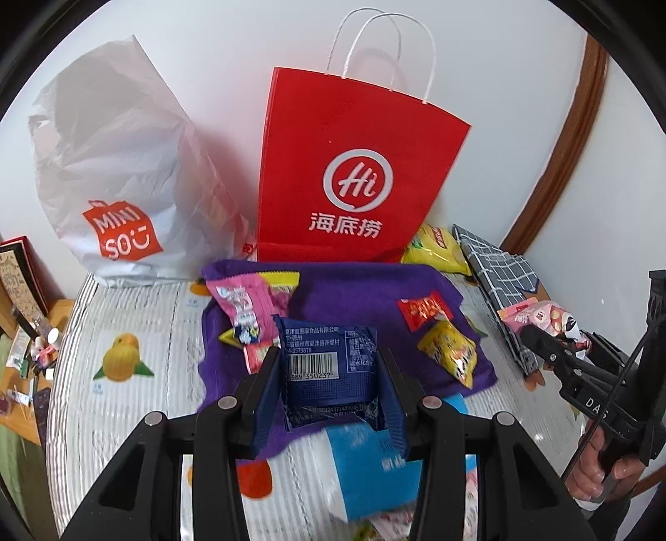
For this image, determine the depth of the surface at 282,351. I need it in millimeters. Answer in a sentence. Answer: The estimated depth of the surface at 282,351 from the camera is 105 mm.
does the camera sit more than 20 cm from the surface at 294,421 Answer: no
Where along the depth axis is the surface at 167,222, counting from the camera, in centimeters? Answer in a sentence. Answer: The surface at 167,222 appears at a camera distance of 22.1 cm.
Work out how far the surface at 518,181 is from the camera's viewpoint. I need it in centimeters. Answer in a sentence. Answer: From the lens, the surface at 518,181 is about 46.0 cm away.
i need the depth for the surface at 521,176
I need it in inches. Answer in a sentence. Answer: The surface at 521,176 is at a depth of 17.7 in.
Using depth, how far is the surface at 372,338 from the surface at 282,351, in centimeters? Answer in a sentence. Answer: Measured in 3D, the distance from the surface at 372,338 to the surface at 282,351 is 3.9 cm.
